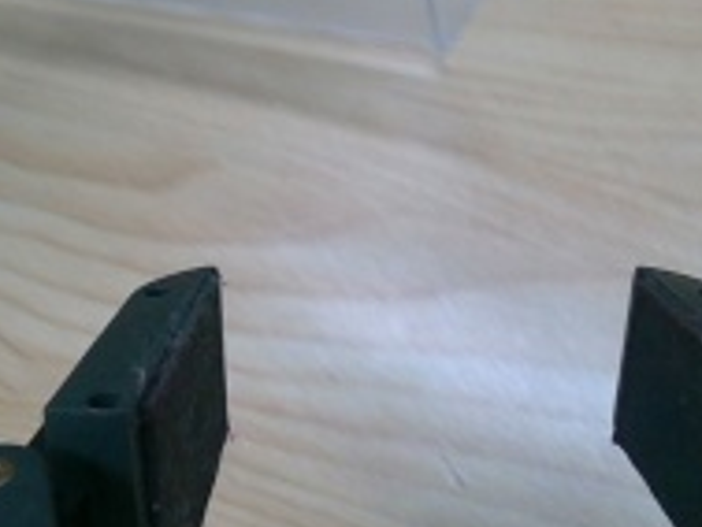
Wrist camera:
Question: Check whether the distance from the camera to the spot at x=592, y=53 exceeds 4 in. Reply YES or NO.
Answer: YES.

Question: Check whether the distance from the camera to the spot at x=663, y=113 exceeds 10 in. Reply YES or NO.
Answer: NO.

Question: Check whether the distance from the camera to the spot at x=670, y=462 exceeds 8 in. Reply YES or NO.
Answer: NO.

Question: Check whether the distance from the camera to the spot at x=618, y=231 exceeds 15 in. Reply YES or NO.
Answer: NO.

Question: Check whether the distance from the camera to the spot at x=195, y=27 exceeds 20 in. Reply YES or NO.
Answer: NO.

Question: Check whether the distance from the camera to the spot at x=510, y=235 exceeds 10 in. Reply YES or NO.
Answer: NO.

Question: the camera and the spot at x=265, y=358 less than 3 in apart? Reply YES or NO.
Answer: NO.

